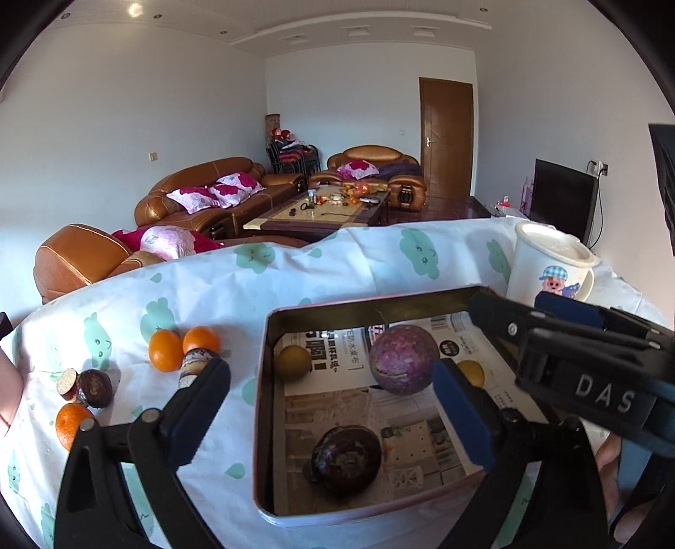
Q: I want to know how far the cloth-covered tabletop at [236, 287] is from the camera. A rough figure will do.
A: 23 centimetres
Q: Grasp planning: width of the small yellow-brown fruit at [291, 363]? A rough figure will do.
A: 3 centimetres
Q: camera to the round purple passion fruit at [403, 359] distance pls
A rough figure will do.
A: 15 centimetres
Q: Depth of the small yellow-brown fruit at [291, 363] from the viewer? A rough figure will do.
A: 19 centimetres
